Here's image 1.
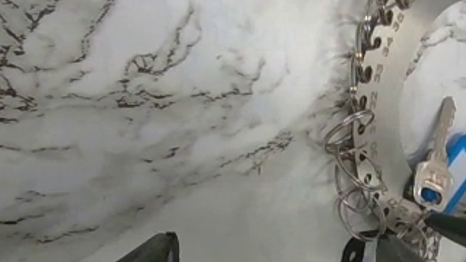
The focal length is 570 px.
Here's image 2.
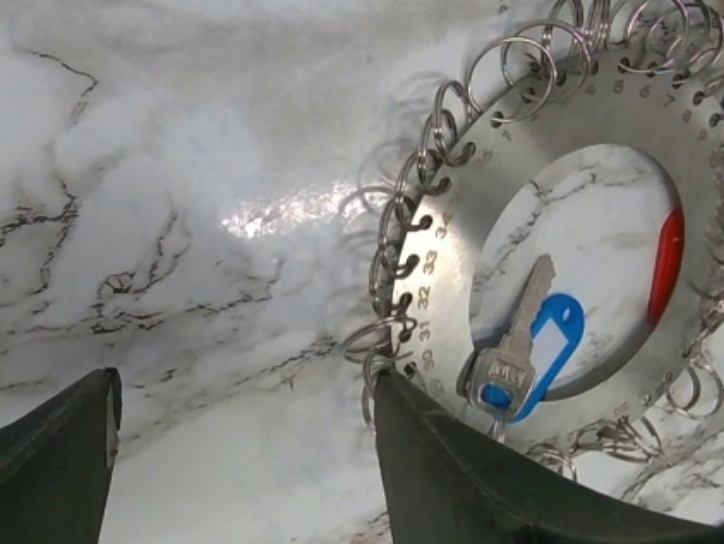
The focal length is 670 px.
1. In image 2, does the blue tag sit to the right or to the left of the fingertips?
Right.
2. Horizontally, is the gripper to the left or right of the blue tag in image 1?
Left.
